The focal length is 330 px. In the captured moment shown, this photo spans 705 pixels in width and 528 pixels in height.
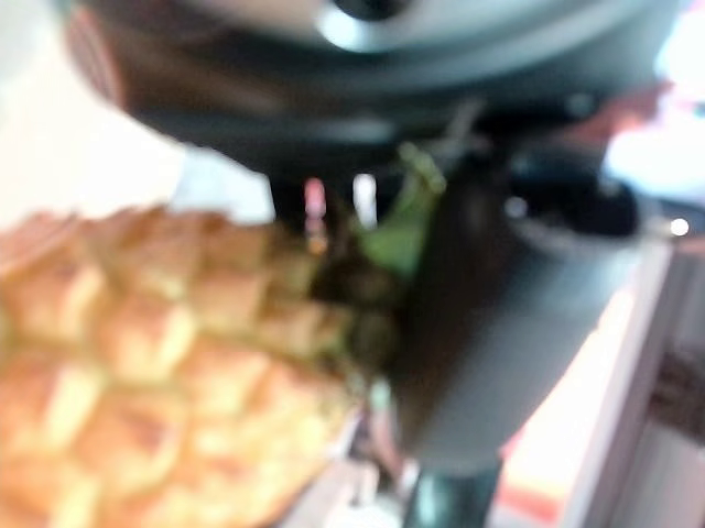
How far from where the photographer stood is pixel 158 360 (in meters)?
0.07

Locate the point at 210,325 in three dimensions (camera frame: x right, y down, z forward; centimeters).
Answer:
(-3.4, 1.0, 7.2)

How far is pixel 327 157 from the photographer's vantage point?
74mm

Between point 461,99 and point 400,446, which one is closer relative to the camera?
point 461,99

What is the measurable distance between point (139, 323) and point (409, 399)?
6.6 cm

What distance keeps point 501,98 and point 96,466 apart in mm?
108

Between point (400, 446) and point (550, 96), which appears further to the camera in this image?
point (400, 446)

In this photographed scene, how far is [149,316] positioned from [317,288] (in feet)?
0.12

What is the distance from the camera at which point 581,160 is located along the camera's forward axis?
67 mm

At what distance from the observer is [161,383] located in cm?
6.9

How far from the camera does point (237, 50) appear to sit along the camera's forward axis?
0.05 meters

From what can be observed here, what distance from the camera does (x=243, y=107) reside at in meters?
0.06

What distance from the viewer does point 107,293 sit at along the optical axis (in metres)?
0.07

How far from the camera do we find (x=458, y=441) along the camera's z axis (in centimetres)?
8.7

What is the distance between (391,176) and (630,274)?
0.191ft

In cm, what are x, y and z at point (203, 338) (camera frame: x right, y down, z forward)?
(-3.5, 1.3, 7.1)

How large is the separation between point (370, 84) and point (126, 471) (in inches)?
3.56

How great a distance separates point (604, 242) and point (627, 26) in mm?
35

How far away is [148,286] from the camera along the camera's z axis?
0.233 ft

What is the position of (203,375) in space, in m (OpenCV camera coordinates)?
(-0.035, 0.021, 0.070)
